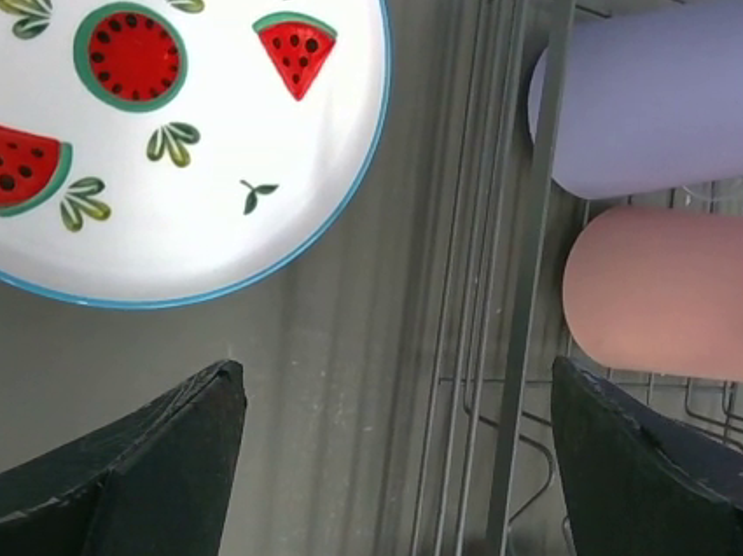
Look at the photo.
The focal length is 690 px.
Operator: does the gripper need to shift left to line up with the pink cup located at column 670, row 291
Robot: No.
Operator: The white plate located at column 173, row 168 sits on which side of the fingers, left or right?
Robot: Left.
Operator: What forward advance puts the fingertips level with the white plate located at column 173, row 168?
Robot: 13.2 centimetres.
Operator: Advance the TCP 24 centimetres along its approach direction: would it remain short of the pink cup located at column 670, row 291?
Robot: No.
